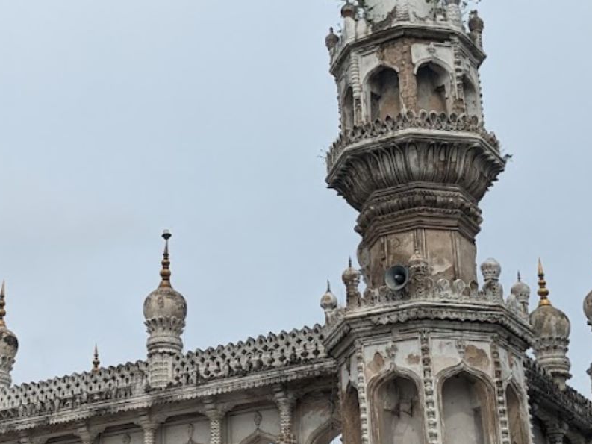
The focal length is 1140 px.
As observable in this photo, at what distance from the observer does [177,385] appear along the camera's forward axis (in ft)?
70.5

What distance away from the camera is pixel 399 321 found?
55.7ft

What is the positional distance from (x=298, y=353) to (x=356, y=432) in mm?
3260

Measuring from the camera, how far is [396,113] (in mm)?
19084

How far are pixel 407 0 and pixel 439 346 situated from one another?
6.20m

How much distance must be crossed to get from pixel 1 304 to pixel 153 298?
5.46 m

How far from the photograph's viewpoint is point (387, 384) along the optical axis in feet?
56.0

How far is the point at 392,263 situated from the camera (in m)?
18.3

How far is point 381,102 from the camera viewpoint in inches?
766

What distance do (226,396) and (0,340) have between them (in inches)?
260

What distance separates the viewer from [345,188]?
1942 cm

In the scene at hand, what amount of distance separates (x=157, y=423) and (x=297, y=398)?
3.03 m

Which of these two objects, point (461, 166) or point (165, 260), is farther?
point (165, 260)

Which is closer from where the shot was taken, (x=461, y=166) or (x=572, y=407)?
(x=461, y=166)

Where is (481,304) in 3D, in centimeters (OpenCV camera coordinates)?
(277, 123, 1711)

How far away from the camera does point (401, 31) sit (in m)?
19.1

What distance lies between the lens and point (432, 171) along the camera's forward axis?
60.7 feet

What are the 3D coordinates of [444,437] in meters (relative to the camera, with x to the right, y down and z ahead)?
(2.15, 3.12, 16.52)

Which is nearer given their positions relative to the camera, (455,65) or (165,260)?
(455,65)

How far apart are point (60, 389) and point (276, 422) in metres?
5.04

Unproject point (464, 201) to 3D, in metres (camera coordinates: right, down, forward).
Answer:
(2.75, -0.33, 18.61)
